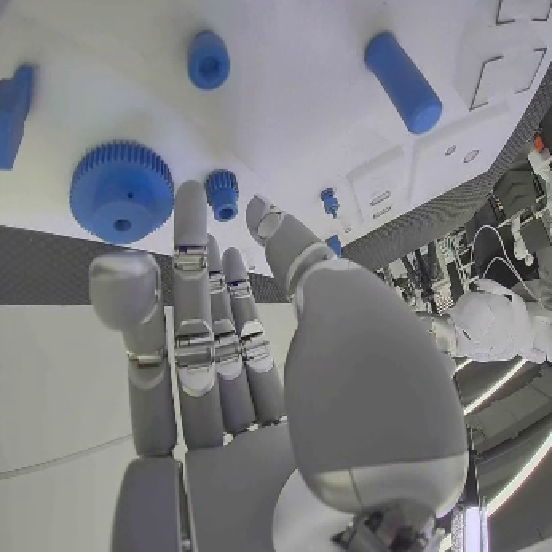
In this image, which is closer: the spot at pixel <192, 166> or the big gear? Answer in a sentence. The big gear is closer to the camera.
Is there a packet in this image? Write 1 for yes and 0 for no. 0
Give the pixel coordinates of a small gear. <220, 190>
